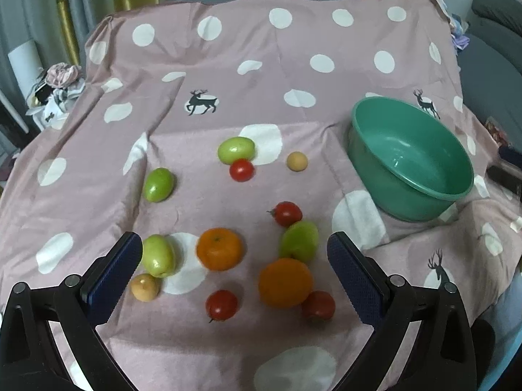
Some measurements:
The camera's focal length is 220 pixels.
Width of the cherry tomato at x=242, y=170 please. (in centimetres)
Answer: 3.1
Along the viewing direction, how far away is the cherry tomato at x=242, y=170? (in centimetres)
Answer: 27.7
What's farther from the viewpoint: the small tan fruit at x=144, y=285 or the green bowl at x=413, y=165?
Answer: green bowl
